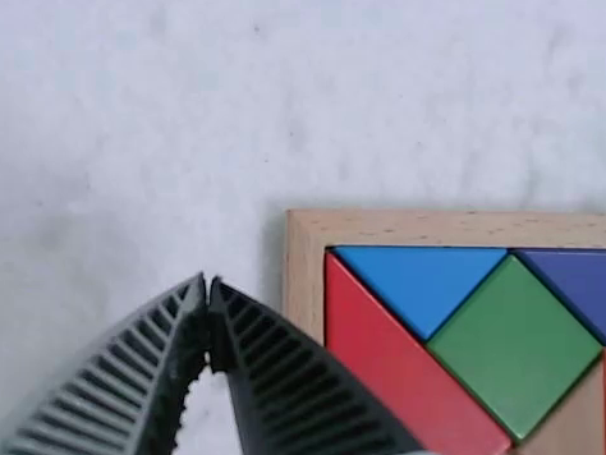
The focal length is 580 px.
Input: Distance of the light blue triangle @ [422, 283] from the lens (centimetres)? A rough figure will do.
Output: 15 centimetres
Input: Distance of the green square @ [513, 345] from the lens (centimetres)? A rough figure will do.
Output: 15 centimetres
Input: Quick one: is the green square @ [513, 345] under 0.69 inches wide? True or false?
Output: false
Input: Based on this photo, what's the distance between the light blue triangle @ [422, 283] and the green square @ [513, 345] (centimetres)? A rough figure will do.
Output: 3 centimetres
